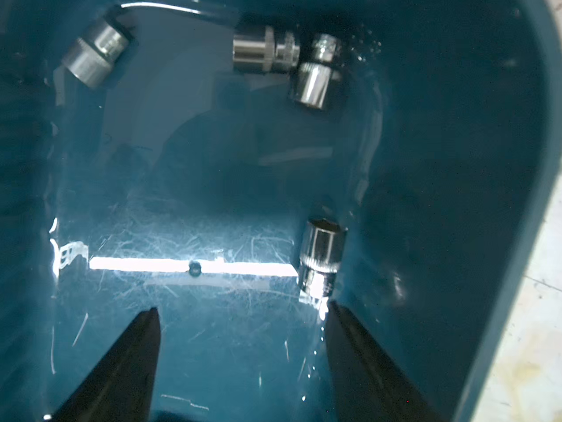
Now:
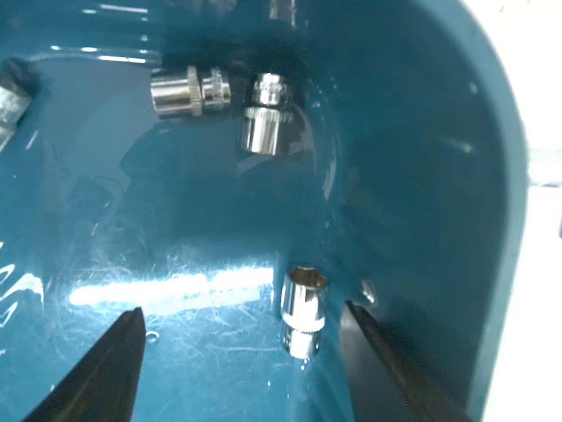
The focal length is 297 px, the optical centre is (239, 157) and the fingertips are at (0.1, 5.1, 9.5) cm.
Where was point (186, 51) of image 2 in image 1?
[261, 12]
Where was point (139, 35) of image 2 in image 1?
out of view
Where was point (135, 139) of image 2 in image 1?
[206, 84]
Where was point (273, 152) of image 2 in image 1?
[319, 105]
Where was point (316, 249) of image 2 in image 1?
[340, 211]
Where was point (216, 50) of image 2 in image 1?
[287, 13]
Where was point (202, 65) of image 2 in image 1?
[277, 26]
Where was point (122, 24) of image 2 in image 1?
out of view
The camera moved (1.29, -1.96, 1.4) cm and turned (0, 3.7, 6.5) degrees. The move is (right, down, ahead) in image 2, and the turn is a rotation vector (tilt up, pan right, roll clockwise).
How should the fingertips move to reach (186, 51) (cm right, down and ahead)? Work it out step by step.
Match in image 1: (261, 12)
Lens distortion: small
Corrected for the turn = (261, 12) rotated by (0, -3.7, -6.5) degrees = (225, 12)
Parallax in x = 225 − 186 = 39 px
Pixels from centre = 225 − 239 = -14 px
Depth = (focal length × move right − pixels from centre × move ahead) ÷ parallax = (297 × 1.29 − (-14) × 1.4) ÷ 39 = (383.13 − (-19.6)) ÷ 39 = 402.73 ÷ 39 = 10.3 cm
Right of the camera ≈ -1.8 cm
Down from the camera ≈ -3.4 cm
From the fingertips = (right, down, depth) − fingertips = (-1.8, -3.4, 10.3) − (0.1, 5.1, 9.5) = (-1.9, -8.5, 0.8) cm
Is that point where the fingertips would close? no
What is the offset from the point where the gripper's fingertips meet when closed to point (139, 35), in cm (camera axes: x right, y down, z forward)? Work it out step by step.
Match in image 1: out of view, so can't triangulate
Estimated depth ≈ 9.6 cm
Right of the camera ≈ -3.2 cm
Down from the camera ≈ -3.7 cm
From the fingertips = (right, down, depth) − fingertips = (-3.2, -3.7, 9.6) − (0.1, 5.1, 9.5) = (-3.3, -8.8, 0.1) cm
Is that point where the fingertips would close? no
